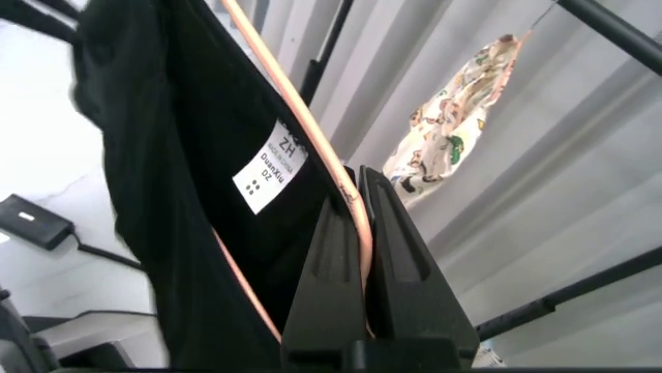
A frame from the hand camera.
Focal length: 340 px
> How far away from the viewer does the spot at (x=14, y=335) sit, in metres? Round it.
Approximately 0.34m.
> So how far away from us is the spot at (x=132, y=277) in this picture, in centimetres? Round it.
Depth: 104cm.
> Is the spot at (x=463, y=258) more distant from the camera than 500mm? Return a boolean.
true
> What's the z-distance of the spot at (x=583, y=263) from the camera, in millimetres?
895mm or so.
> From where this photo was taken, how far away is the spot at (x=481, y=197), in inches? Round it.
Around 42in.
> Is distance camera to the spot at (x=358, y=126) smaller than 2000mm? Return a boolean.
true
